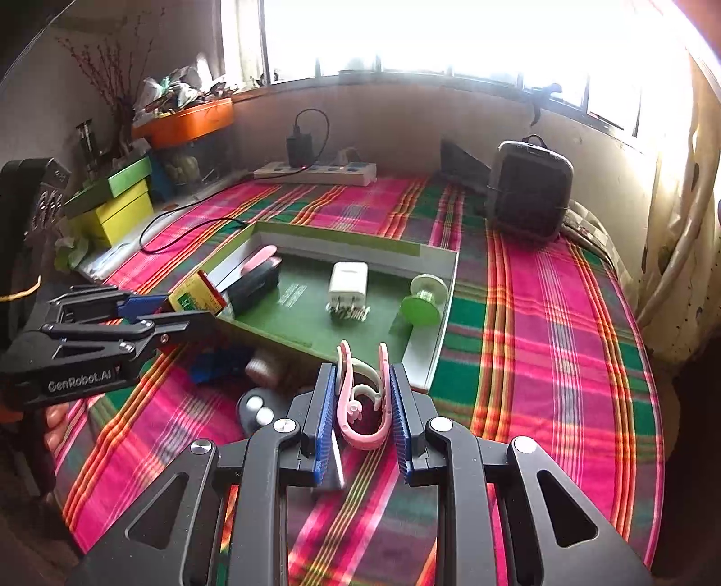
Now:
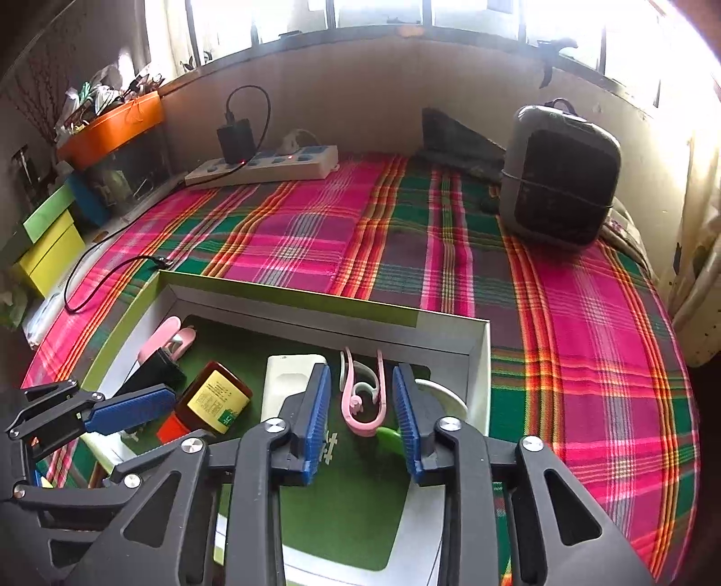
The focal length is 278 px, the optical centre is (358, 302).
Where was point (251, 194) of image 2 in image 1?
[311, 190]
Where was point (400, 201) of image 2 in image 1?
[418, 204]
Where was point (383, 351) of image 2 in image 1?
[400, 273]
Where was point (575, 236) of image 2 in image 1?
[539, 230]
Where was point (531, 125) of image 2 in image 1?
[505, 154]
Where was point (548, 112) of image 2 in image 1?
[516, 144]
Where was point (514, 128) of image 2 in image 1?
[495, 156]
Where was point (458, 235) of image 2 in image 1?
[454, 226]
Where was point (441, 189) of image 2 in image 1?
[449, 200]
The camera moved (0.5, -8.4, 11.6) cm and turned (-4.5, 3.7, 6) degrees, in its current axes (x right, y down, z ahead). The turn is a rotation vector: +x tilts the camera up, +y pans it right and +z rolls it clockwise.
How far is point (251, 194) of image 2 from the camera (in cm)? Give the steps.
Same point in image 1: (311, 190)
Lens distortion: too large to triangulate
Depth by eye ≈ 33.2 cm
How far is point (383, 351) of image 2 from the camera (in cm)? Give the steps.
Same point in image 1: (400, 273)
Lens distortion: small
Corrected for the turn = (400, 273) rotated by (4.5, -3.7, -6) degrees = (378, 248)
Disparity in y = 248 - 351 = -103 px
Pixels from centre = 248 - 302 = -54 px
Depth = (focal length * move down - pixels from centre * move ahead) / disparity = (278 * (-8.4) - (-54) * 11.6) / (-103) = (-2335.2 - (-626.4)) / (-103) = -1708.8 / (-103) = 16.6 cm
